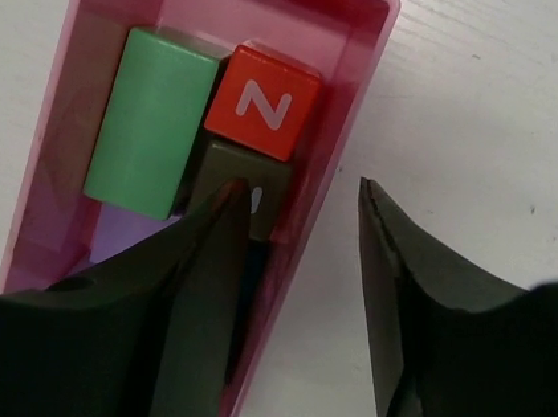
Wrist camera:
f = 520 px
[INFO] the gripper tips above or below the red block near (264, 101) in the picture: Below
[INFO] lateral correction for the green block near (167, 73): Left 43 millimetres
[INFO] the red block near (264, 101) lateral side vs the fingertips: Left
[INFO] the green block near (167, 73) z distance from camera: 162 millimetres
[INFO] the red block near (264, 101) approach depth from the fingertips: 31 millimetres
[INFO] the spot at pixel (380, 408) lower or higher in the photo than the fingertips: Lower
